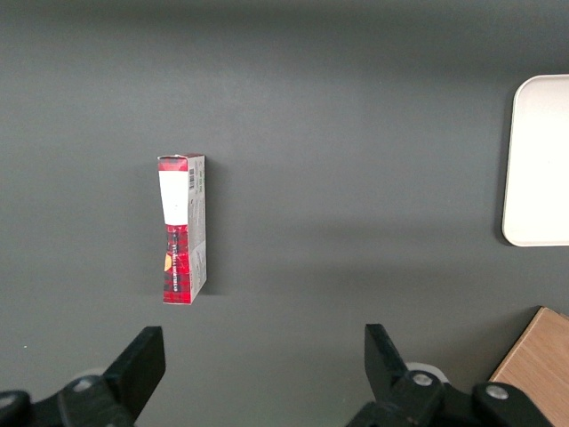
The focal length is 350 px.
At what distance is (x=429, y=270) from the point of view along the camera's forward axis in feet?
1.87

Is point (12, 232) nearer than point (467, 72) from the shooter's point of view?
No

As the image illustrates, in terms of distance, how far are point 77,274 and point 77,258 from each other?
0.03 meters

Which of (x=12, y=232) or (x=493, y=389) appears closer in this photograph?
(x=493, y=389)

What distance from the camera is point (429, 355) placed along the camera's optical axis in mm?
606

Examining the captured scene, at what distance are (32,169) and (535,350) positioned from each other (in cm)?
85.0

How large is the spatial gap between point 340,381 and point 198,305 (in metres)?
0.28

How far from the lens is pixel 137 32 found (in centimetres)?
49.7

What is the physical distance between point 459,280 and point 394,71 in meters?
0.35

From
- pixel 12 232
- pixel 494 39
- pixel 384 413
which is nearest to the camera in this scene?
pixel 384 413

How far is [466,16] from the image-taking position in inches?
19.53

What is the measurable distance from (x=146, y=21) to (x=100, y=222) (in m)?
0.31

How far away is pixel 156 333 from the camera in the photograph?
5.30 inches

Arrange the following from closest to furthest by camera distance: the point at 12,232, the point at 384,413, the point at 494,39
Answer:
the point at 384,413 → the point at 494,39 → the point at 12,232

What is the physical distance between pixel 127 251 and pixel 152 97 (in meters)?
0.25

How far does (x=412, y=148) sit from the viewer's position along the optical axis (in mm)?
530

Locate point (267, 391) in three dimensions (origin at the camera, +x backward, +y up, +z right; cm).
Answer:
(-60.8, -30.7, -3.5)

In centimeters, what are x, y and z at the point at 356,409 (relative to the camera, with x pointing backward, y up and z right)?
(-63.6, -35.5, 12.8)

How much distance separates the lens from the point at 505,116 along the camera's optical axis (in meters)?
0.52

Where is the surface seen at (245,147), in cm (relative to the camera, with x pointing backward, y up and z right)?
(-52.9, 10.9, -6.3)

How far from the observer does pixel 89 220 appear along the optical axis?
547mm

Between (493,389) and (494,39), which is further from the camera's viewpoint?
(494,39)

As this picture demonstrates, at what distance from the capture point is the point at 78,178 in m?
0.53
